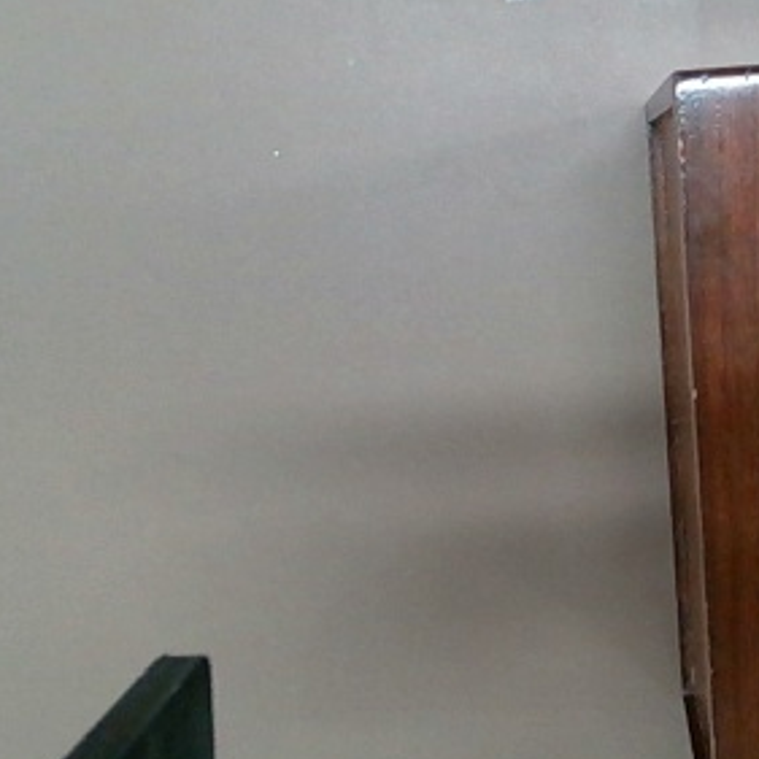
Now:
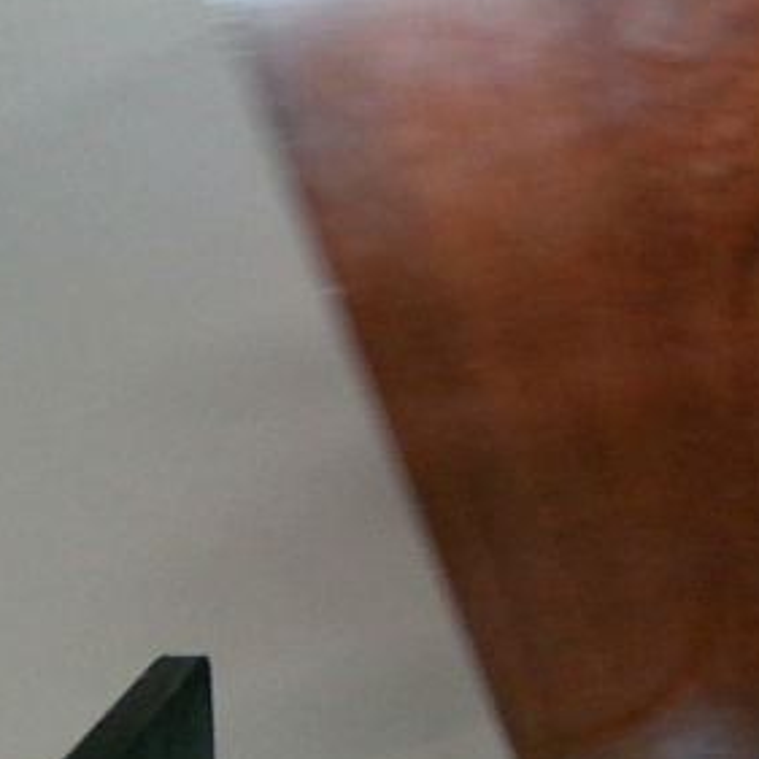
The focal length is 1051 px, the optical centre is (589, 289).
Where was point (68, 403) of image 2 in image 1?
[313, 427]
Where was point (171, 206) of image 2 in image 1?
[459, 273]
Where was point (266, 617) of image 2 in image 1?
[425, 674]
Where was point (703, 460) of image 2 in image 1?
out of view
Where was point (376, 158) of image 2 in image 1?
out of view
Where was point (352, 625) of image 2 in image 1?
[502, 703]
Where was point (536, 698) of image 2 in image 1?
out of view
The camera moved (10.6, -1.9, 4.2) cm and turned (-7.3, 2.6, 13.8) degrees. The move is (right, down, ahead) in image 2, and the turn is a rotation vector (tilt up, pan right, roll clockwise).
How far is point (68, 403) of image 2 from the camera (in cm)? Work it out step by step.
In image 1: (313, 427)
Lens distortion: small
With the camera's turn undone = (313, 427) rotated by (7.3, -2.6, -13.8) degrees = (291, 362)
Parallax in x = 291 - 68 = 223 px
Pixels from centre = 291 - 589 = -298 px
Depth = (focal length · move right - pixels from centre · move ahead) / parallax = (1051 · 10.6 - (-298) · 4.2) / 223 = (11140.6 - (-1251.6)) / 223 = 12392.2 / 223 = 55.6 cm
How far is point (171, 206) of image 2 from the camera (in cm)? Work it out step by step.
In image 1: (459, 273)
Lens distortion: small
With the camera's turn undone = (459, 273) rotated by (7.3, -2.6, -13.8) degrees = (393, 177)
Parallax in x = 393 - 171 = 222 px
Pixels from centre = 393 - 589 = -196 px
Depth = (focal length · move right - pixels from centre · move ahead) / parallax = (1051 · 10.6 - (-196) · 4.2) / 222 = (11140.6 - (-823.2)) / 222 = 11963.8 / 222 = 53.9 cm
